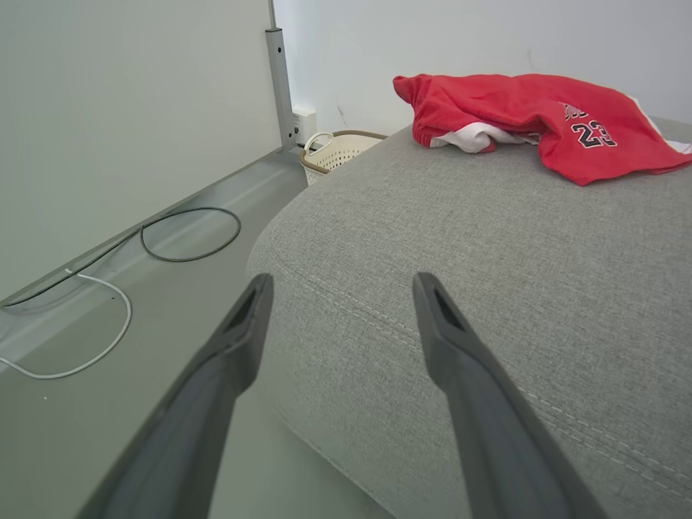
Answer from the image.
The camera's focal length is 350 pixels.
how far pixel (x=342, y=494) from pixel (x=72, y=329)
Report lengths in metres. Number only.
0.550
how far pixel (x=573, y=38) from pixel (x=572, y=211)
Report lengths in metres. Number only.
0.498
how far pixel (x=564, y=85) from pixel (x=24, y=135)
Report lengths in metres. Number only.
0.724
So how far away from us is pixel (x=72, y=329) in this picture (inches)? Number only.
23.2
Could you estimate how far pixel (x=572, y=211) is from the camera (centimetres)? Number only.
24.6
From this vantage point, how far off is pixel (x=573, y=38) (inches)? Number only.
22.1
